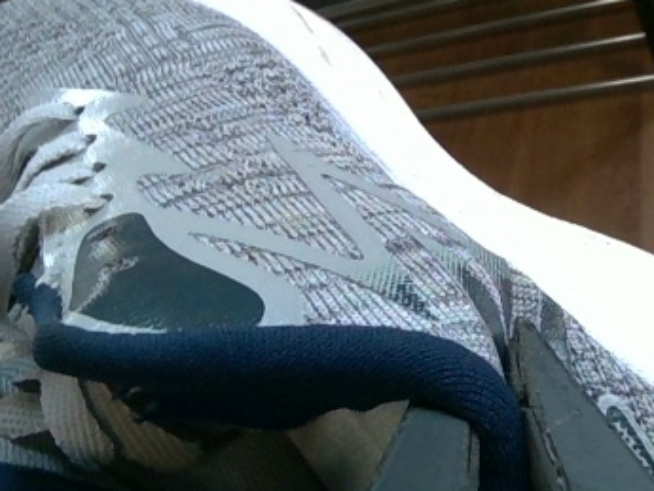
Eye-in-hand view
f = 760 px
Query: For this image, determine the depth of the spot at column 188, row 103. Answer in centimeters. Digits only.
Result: 15.6
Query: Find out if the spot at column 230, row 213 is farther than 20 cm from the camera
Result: no
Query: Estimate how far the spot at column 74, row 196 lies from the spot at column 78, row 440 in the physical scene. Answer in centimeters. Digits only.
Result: 3.9
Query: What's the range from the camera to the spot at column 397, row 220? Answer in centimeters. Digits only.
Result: 11.1
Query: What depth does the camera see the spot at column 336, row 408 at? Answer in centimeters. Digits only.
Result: 8.5
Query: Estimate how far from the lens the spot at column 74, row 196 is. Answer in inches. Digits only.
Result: 5.2
